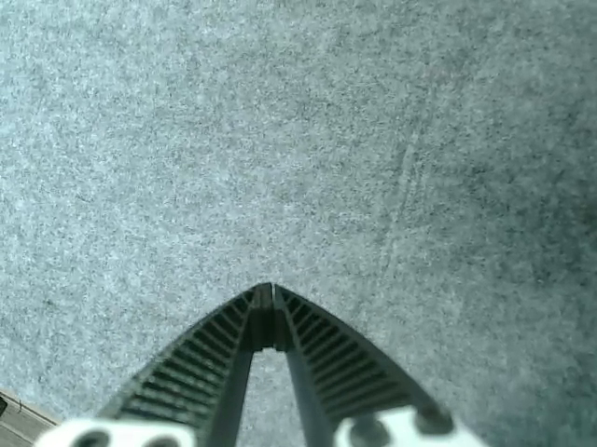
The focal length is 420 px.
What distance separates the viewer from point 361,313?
249 mm

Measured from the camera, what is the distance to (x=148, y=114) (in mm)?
293

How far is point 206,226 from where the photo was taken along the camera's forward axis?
0.278 m

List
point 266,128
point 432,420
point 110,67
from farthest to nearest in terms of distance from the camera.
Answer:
point 110,67, point 266,128, point 432,420

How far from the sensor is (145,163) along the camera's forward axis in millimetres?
292

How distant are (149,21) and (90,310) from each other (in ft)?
0.678

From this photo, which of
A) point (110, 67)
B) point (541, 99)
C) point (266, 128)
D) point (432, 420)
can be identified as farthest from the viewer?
point (110, 67)

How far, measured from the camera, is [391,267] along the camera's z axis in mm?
245

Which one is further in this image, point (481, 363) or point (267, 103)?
point (267, 103)

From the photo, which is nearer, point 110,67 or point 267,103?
point 267,103

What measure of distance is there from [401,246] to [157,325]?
169 millimetres

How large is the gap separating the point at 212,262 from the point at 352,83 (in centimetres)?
14.3

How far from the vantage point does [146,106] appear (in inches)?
11.54

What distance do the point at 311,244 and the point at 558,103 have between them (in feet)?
0.509

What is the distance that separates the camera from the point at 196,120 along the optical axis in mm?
283

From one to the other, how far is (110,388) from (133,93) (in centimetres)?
20.6

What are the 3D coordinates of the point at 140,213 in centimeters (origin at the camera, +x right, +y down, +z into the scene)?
(-10.8, -0.7, 29.2)

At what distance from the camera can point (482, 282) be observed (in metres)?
0.232

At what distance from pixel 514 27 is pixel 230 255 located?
21.1 cm

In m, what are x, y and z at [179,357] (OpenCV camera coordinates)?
(-0.027, 0.031, 0.099)

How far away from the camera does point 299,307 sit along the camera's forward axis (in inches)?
4.79

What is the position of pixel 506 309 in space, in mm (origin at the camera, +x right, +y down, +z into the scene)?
(113, 46, 228)
